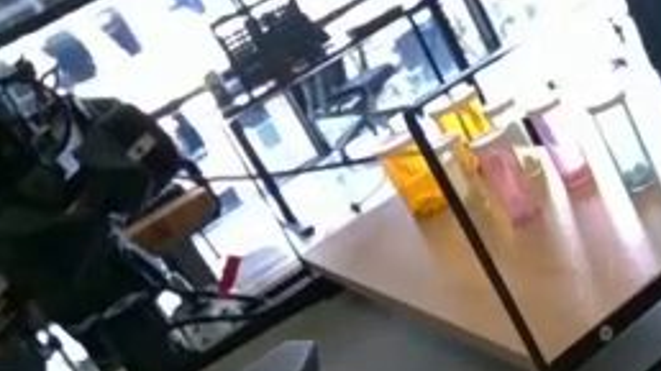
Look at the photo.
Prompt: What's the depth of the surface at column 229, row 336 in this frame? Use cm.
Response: 76.6 centimetres

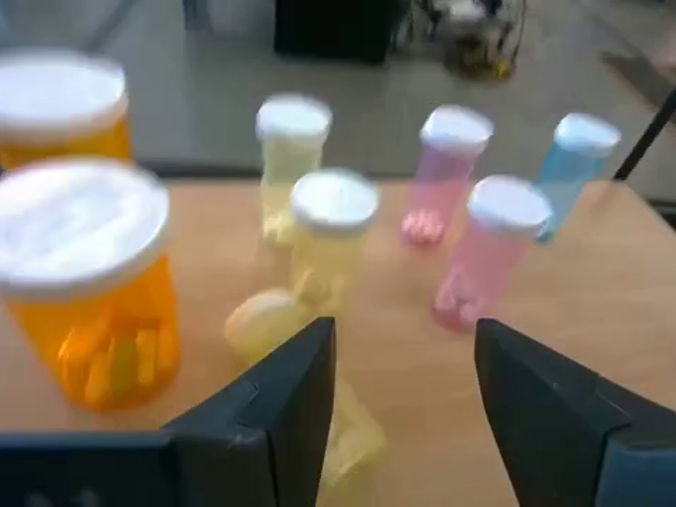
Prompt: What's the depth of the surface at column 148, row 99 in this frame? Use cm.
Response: 190.9 centimetres

